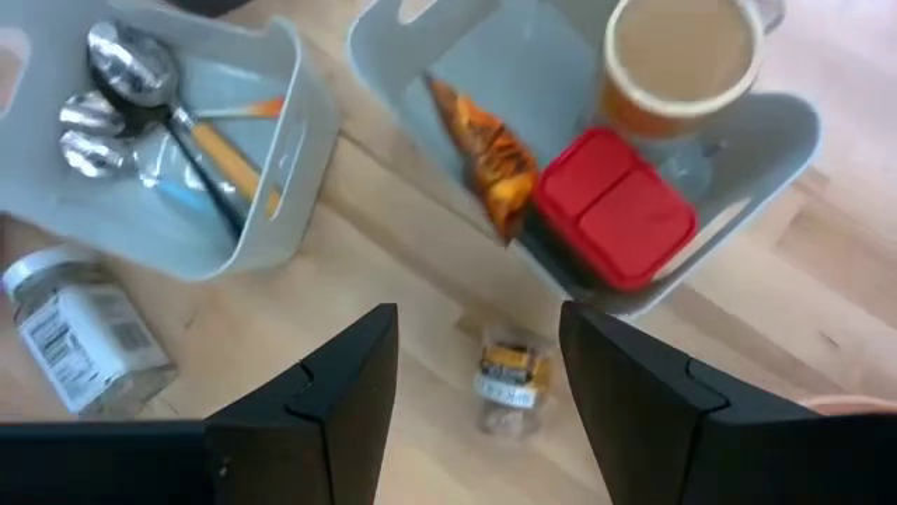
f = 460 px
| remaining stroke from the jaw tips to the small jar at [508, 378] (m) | 0.104 |
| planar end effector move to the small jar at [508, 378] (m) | right: 0.022, down: 0.091 |
